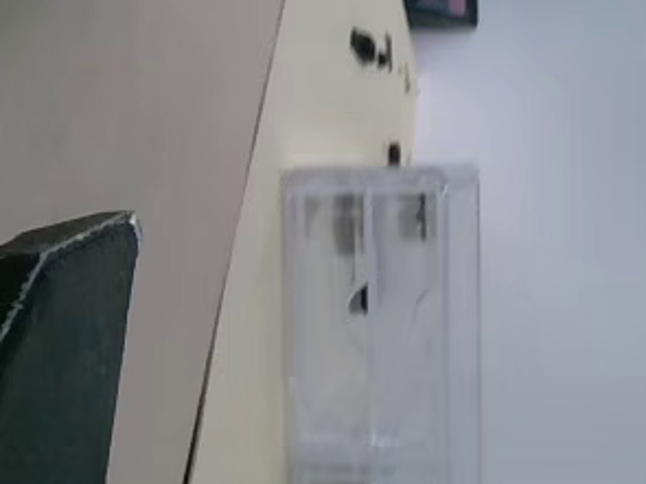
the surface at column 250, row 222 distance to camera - 39.7 cm
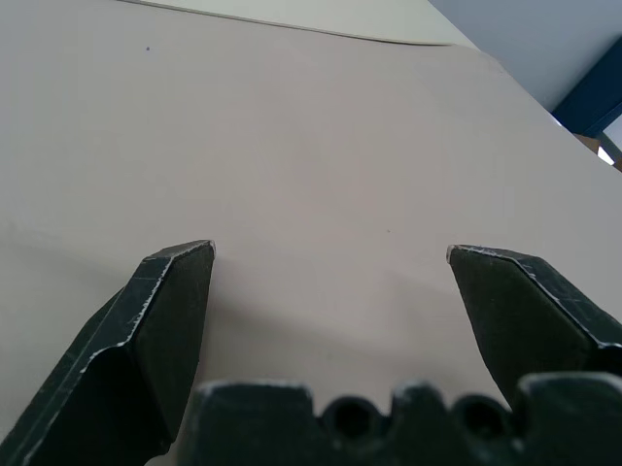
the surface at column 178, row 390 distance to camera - 7.1 cm
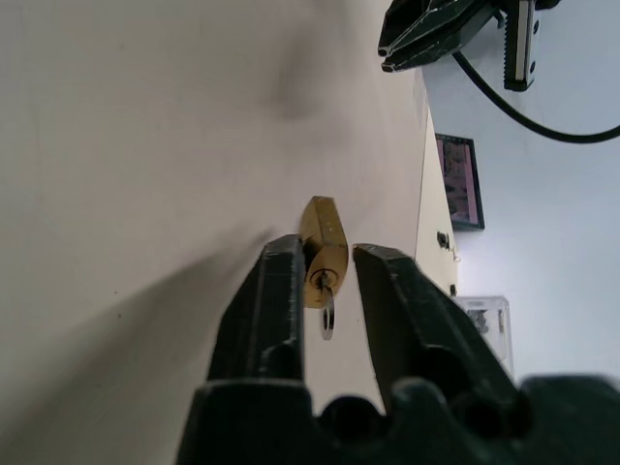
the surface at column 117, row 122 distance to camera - 9.6 cm
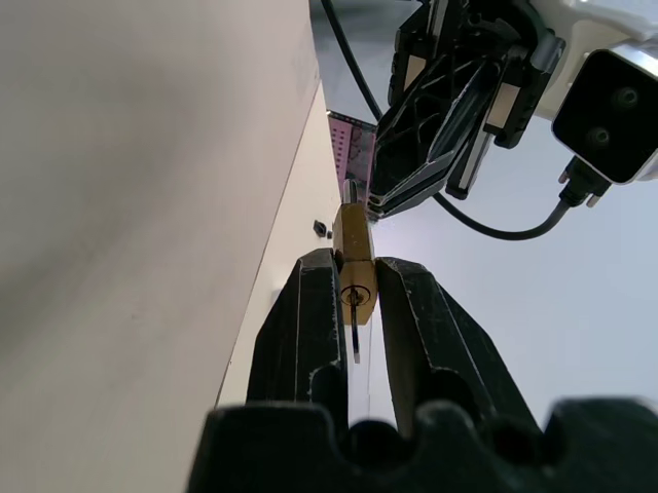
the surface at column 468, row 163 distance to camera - 18.3 cm
